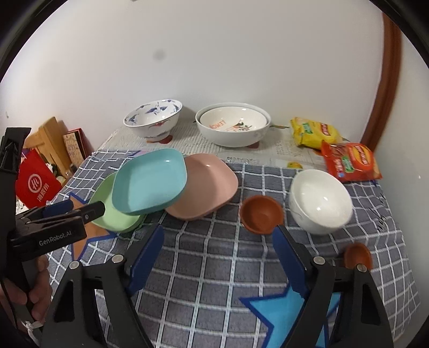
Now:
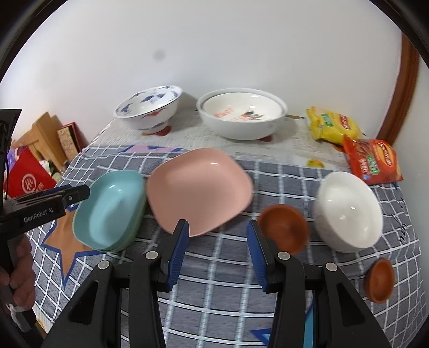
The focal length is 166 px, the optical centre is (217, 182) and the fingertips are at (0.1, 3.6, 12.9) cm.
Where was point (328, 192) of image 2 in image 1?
[302, 187]
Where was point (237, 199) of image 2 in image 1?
[225, 193]
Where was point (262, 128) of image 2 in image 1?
[249, 137]
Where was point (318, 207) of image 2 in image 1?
[293, 199]
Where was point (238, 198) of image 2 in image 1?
[226, 192]
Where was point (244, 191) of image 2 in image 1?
[232, 187]
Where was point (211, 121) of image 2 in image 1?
[206, 131]
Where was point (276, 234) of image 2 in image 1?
[257, 219]
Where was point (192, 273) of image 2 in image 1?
[190, 248]
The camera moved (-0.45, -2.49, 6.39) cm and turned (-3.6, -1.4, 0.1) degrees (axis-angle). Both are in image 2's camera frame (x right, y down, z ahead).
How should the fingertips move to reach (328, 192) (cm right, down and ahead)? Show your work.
Same point in image 1: (302, 187)
Lens distortion: too large to triangulate
Depth ≈ 20.2 cm
Right of the camera ≈ 16.1 cm
Down from the camera ≈ 1.5 cm
From the fingertips = (right, down, depth) - fingertips = (16.1, 1.5, 20.2) - (0.1, 3.6, 12.9) = (16.0, -2.1, 7.3) cm
Is that point where the fingertips would close? no
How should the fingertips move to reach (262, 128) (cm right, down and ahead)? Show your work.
Same point in image 1: (249, 137)
Lens distortion: small
With the camera's turn undone = (249, 137) rotated by (3.6, 1.4, -0.1) degrees = (254, 125)
Disparity in x = 254 - 262 = -8 px, too small to triangulate
Depth ≈ 28.3 cm
Right of the camera ≈ 8.1 cm
Down from the camera ≈ -9.7 cm
From the fingertips = (right, down, depth) - fingertips = (8.1, -9.7, 28.3) - (0.1, 3.6, 12.9) = (8.0, -13.3, 15.4) cm
Is that point where the fingertips would close? no
